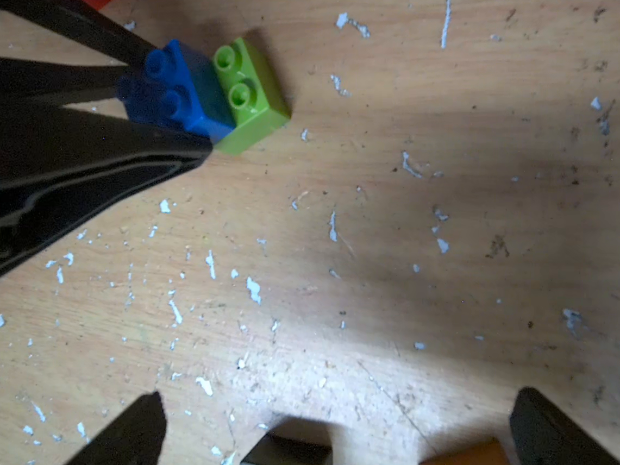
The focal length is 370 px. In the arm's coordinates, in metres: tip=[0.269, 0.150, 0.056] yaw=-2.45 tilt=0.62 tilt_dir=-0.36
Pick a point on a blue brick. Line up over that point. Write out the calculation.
Blue brick: pixel (175, 96)
Going straight down, the gripper lands at: (372, 350)
Offset right in the image ≈ -0.063 m
Offset up in the image ≈ 0.089 m
Image right, in the arm's axes = (cos(yaw), sin(yaw)) = (cos(-2.45), sin(-2.45)) = (-0.770, -0.638)
Image up, in the arm's axes = (-sin(yaw), cos(yaw)) = (0.638, -0.770)
Move = offset right × image right + offset up × image up = -0.063 × (-0.770, -0.638) + 0.089 × (0.638, -0.770) = (0.105, -0.028) m
Goal = tip + move = (0.269, 0.150) + (0.105, -0.028) = (0.374, 0.122) m
Length of the move = √(0.105² + (-0.028)²) = 0.109 m
Lined up before the move (within 0.02 m)? 0.109 ≥ 0.02, so no
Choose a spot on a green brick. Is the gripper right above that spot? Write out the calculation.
Green brick: pixel (255, 101)
Going straight down, the gripper lands at: (372, 350)
Offset right in the image ≈ -0.041 m
Offset up in the image ≈ 0.090 m
Image right, in the arm's axes = (cos(yaw), sin(yaw)) = (cos(-2.45), sin(-2.45)) = (-0.770, -0.638)
Image up, in the arm's axes = (-sin(yaw), cos(yaw)) = (0.638, -0.770)
Move = offset right × image right + offset up × image up = -0.041 × (-0.770, -0.638) + 0.090 × (0.638, -0.770) = (0.089, -0.043) m
Goal = tip + move = (0.269, 0.150) + (0.089, -0.043) = (0.358, 0.107) m
Length of the move = √(0.089² + (-0.043)²) = 0.099 m
Lined up (within 0.02 m)? 0.099 ≥ 0.02, so no
